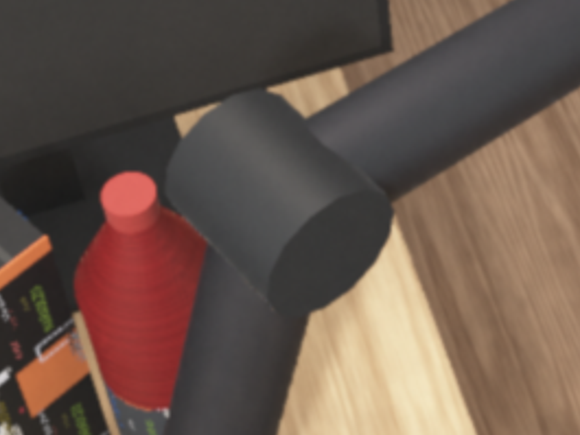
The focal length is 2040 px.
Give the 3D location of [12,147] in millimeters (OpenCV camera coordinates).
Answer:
(-193, -49, 1439)

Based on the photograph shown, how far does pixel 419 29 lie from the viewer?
241.7 cm

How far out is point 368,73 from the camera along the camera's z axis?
2.384 m

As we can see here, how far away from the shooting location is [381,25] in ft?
4.775

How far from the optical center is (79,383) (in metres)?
1.287

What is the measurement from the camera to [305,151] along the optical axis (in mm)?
1004

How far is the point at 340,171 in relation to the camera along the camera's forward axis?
99.8 centimetres

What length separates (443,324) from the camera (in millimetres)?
2164

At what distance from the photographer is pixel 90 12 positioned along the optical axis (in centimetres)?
135.9

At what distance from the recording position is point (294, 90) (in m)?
1.578
